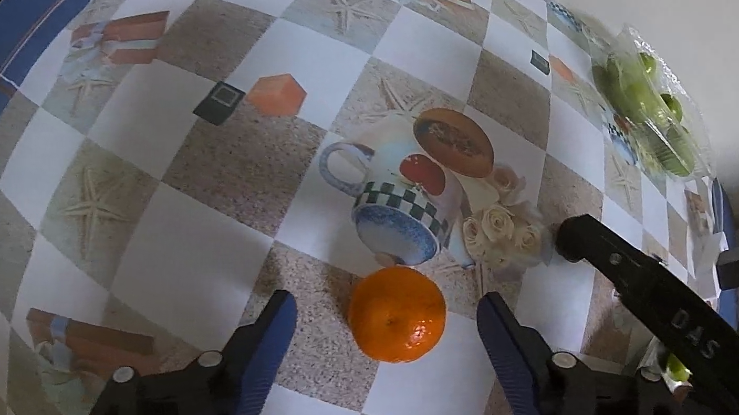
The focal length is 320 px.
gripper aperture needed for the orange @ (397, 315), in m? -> About 0.039 meters.
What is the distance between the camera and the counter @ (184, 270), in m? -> Approximately 0.124 meters.
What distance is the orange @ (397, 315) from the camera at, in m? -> The orange @ (397, 315) sits about 0.115 meters away.
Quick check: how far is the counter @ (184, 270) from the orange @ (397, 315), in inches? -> Roughly 3.8 inches in a straight line.
